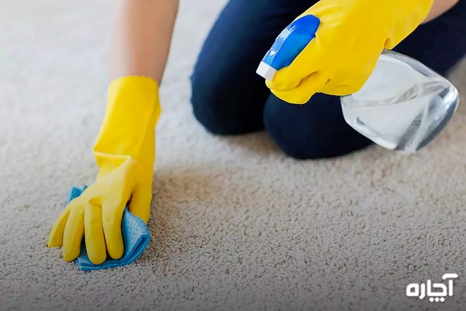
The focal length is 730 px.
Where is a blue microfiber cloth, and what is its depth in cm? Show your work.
Position in the image: (130, 240)
Endpoints: (81, 243), (149, 238)
Size in the image = sqrt((149 - 81)**2 + (243 - 238)**2) = 68 px
Physical size ~ 8.6 cm
Depth = focal length * physical size / size in the image = 730 * 8.6 / 68 = 92.3 cm
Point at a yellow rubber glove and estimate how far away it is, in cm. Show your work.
Position in the image: (115, 174)
Endpoints: (73, 259), (148, 77)
Size in the image = sqrt((148 - 73)**2 + (259 - 77)**2) = 197 px
Physical size ~ 26.4 cm
Depth = focal length * physical size / size in the image = 730 * 26.4 / 197 = 97.8 cm
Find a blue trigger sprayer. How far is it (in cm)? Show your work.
Position in the image: (383, 96)
Endpoints: (273, 44), (446, 124)
Size in the image = sqrt((446 - 273)**2 + (124 - 44)**2) = 191 px
Physical size ~ 26.8 cm
Depth = focal length * physical size / size in the image = 730 * 26.8 / 191 = 102.4 cm
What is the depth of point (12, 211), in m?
1.031
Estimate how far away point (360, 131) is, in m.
1.069
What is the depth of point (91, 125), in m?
1.210
